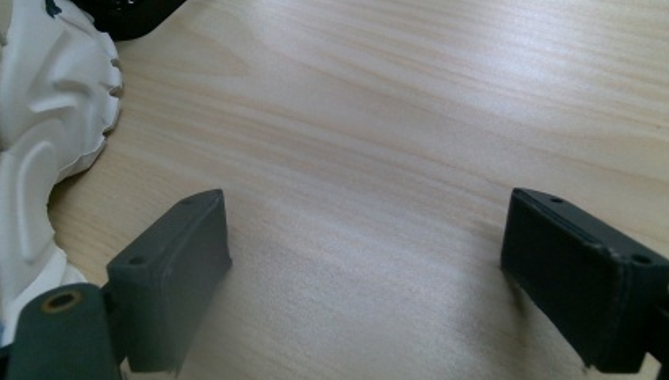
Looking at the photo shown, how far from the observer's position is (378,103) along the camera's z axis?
13.1cm

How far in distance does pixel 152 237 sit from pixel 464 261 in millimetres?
82

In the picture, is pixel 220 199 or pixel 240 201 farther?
pixel 240 201

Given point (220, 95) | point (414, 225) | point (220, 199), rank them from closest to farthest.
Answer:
point (220, 199), point (414, 225), point (220, 95)

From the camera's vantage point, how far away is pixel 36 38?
10.1 centimetres

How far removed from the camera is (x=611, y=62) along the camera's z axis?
5.47 inches

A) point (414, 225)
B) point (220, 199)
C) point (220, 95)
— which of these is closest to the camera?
point (220, 199)

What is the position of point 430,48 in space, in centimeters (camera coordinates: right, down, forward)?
(3.9, -5.8, 14.4)

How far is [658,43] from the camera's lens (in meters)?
0.143

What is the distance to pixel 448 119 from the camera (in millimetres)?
127

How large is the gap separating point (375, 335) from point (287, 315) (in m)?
0.024

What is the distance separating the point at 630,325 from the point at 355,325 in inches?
2.32

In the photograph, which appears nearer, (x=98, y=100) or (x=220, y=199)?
(x=220, y=199)

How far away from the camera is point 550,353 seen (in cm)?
9.2

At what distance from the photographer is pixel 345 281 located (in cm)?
10.1

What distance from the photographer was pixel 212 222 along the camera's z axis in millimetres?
81

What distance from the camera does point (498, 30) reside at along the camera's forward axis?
148 mm

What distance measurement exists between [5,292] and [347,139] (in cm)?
9.8

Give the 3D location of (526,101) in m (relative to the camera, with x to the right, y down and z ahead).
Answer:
(0.071, -0.033, 0.131)

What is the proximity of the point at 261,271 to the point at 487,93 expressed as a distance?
0.103m

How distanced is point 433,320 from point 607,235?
0.047m

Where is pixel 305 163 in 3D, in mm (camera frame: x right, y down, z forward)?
(-10, -9, 120)

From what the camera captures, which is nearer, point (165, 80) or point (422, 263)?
point (422, 263)
